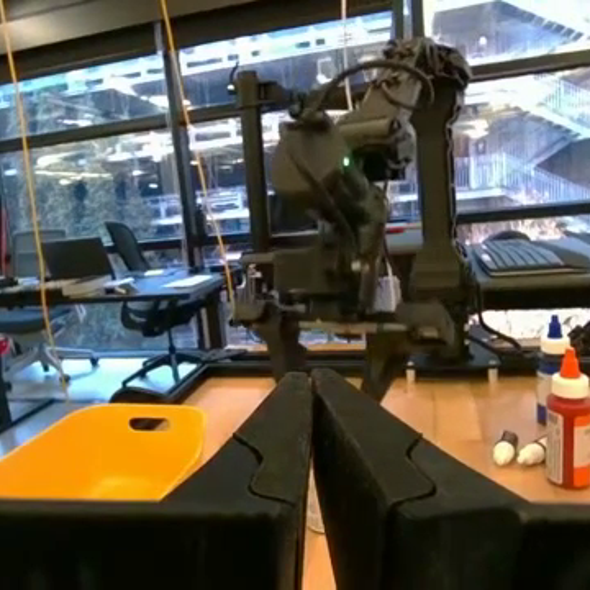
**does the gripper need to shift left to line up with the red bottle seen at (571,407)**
No.

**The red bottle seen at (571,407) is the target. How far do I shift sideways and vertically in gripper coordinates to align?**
0.243 m to the right, 0.176 m down.

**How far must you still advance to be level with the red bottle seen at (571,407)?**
0.282 m.

